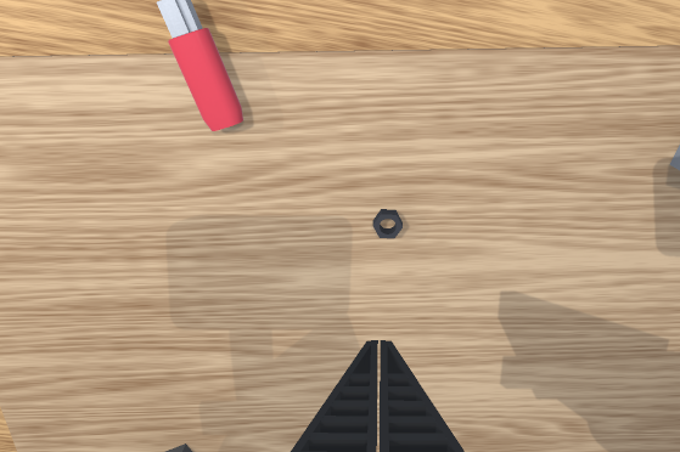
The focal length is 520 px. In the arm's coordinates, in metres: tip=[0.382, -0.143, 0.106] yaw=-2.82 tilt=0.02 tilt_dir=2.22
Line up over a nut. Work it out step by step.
Nut: at (387, 231)
Where the gripper would land: (379, 218)
Gap right in the image ~ 0.005 m
Gap up in the image ~ -0.008 m
Image right, in the arm's axes = (cos(yaw), sin(yaw)) = (cos(-2.82), sin(-2.82)) = (-0.949, -0.316)
Image up, in the arm's axes = (-sin(yaw), cos(yaw)) = (0.316, -0.949)
Move = gap right * image right + gap up * image up = 0.005 * (-0.949, -0.316) + (-0.008) * (0.316, -0.949) = (-0.007, 0.006) m
Goal = tip + move = (0.382, -0.143) + (-0.007, 0.006) = (0.375, -0.137) m
Length of the move = sqrt((-0.007)**2 + 0.006**2) = 0.009 m
Lined up before the move (within 0.02 m)? 0.009 < 0.02, so yes
